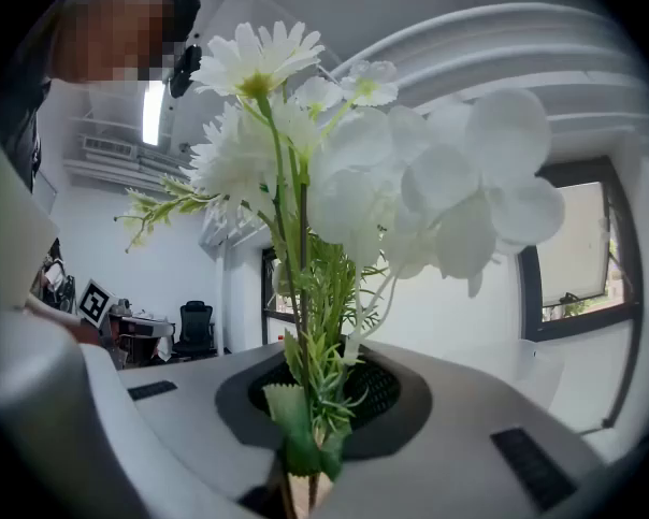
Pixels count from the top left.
Distance of the surface at <245, 232> from the lens?

2.09 metres.

Does the surface at <192, 277> lie farther from the camera than the surface at <475, 320>? (yes/no)

yes

Which one is closer to the lens, the surface at <193, 345> or the surface at <198, 229>, in this image?

That's the surface at <193, 345>.

distance camera the surface at <268, 294>

Around 2.13 metres.

I need the actual distance from the surface at <193, 345> to the surface at <268, 294>, not the on-screen one.

It comes to 1.39 metres.

Say the depth of the surface at <261, 254>.

Roughly 2.15 metres from the viewpoint.

